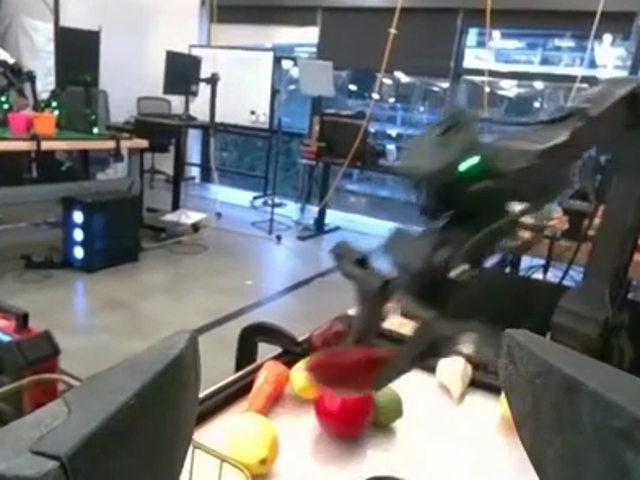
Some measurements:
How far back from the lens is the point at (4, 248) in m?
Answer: 3.2
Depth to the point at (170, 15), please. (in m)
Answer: 5.1
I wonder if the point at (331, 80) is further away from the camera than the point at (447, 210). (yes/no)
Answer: Yes
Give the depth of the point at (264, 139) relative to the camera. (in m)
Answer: 5.0
